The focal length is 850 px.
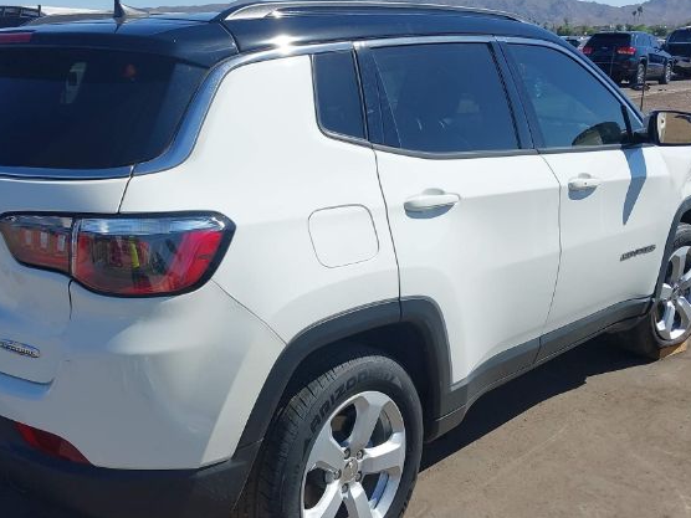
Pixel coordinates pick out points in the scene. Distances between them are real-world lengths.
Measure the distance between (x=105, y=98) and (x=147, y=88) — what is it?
14cm

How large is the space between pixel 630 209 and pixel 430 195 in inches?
65.0

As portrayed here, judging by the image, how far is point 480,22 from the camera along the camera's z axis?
3.73 metres

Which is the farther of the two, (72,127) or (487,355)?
(487,355)

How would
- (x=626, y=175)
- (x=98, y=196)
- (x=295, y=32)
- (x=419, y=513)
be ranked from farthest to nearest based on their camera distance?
(x=626, y=175) > (x=419, y=513) > (x=295, y=32) > (x=98, y=196)

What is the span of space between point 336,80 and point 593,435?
7.40 feet

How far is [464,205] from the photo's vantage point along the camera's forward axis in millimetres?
3135

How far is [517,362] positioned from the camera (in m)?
3.62

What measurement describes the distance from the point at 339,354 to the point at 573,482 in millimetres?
1500

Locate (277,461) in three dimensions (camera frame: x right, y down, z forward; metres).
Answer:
(-0.20, 0.61, 2.53)

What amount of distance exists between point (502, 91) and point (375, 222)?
122 centimetres

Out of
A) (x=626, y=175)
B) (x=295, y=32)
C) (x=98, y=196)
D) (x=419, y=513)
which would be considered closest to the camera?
(x=98, y=196)

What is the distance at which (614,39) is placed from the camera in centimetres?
2767

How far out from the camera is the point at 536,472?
12.2 ft

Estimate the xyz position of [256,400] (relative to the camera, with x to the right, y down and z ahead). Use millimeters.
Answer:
(-257, 409, 2424)

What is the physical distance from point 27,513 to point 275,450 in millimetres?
1350

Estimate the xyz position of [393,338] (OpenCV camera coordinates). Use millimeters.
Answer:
(170, 285, 3043)

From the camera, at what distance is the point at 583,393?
4.59 metres

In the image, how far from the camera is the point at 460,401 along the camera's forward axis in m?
3.26

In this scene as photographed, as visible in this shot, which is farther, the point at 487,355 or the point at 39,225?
the point at 487,355

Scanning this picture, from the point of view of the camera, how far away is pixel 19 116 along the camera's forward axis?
2.63 m

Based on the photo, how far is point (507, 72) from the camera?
146 inches

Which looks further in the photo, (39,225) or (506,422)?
(506,422)
